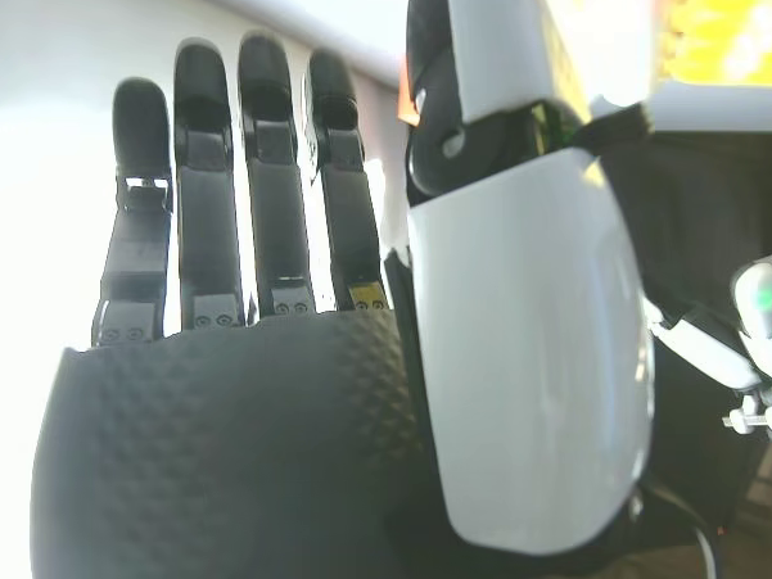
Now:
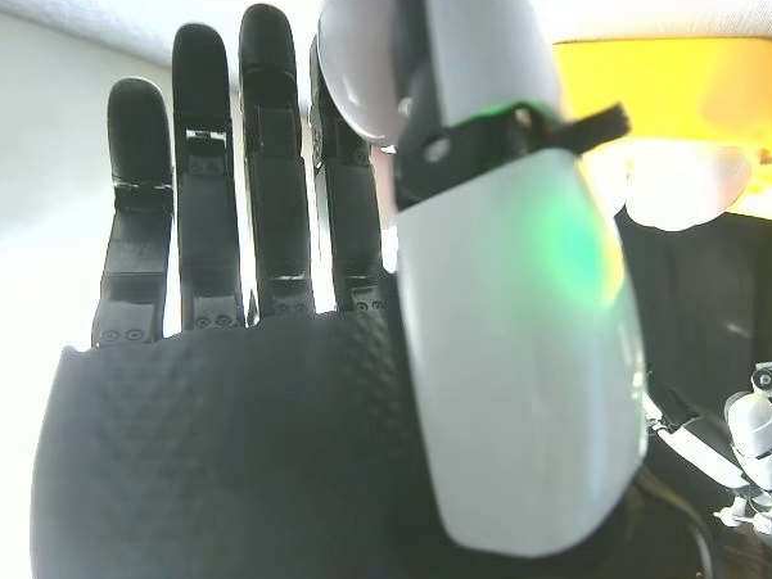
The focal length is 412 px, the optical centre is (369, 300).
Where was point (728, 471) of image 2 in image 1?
[734, 367]
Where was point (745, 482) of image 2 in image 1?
[754, 375]
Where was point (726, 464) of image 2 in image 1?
[731, 356]
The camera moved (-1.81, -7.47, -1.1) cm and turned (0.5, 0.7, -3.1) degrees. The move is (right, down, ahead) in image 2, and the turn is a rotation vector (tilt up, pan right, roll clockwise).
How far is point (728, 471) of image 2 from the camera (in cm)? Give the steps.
Same point in image 1: (734, 367)
Lens distortion: too large to triangulate
Depth ~ 32.7 cm
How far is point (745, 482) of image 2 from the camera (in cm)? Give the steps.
Same point in image 1: (754, 375)
Lens distortion: too large to triangulate
Depth ~ 32.1 cm
